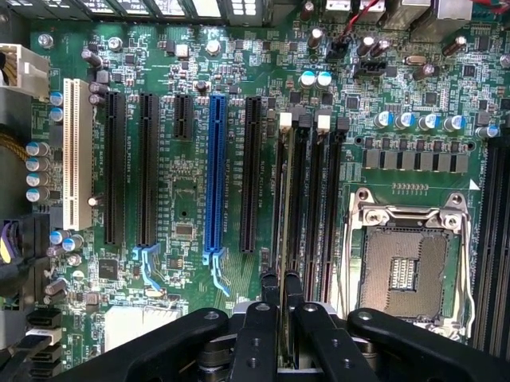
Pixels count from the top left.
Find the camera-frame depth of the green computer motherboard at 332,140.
Roughly 18.1cm from the viewpoint.
